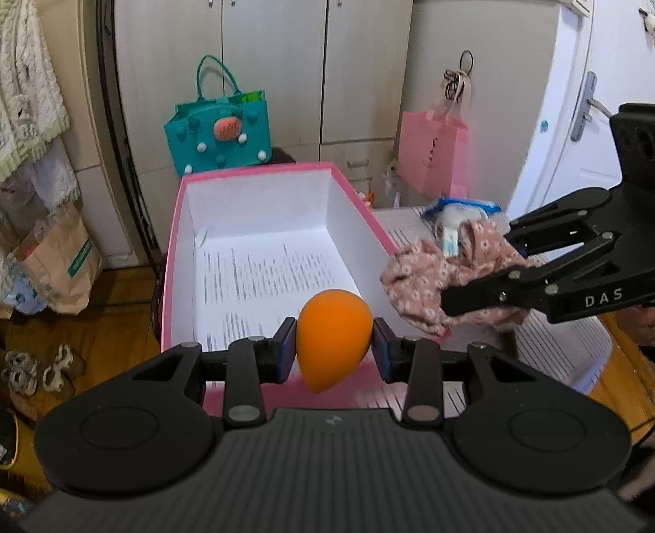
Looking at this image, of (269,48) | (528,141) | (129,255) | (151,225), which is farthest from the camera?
(129,255)

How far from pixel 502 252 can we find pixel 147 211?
3.929ft

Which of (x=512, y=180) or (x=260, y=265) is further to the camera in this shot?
(x=512, y=180)

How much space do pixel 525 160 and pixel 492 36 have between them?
0.387m

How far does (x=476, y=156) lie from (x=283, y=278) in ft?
2.480

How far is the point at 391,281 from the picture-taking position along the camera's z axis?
0.626 feet

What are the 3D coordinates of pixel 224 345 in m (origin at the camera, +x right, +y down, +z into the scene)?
(-0.113, 0.098, 0.301)

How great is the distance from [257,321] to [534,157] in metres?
0.773

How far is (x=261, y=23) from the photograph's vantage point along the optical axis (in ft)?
2.502

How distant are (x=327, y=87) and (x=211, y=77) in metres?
0.419

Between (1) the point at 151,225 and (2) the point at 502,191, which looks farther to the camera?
(1) the point at 151,225

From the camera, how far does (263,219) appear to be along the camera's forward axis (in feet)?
1.407

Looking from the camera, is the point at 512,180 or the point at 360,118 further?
the point at 360,118

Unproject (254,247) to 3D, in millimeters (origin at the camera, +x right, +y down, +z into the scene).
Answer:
(-108, -8, 424)

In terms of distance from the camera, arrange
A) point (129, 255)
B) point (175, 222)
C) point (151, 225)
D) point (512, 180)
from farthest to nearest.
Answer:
point (129, 255) > point (151, 225) > point (512, 180) > point (175, 222)

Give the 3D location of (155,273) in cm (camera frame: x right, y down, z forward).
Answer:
(-64.5, 7.6, 99.2)

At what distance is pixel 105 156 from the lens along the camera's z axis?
3.010 ft

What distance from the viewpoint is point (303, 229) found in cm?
45.8

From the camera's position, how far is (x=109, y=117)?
584 mm

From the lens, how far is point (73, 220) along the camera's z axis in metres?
0.840

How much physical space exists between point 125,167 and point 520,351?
125.4 centimetres

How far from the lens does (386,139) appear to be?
124.7 cm

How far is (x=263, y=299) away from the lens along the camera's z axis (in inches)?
14.05
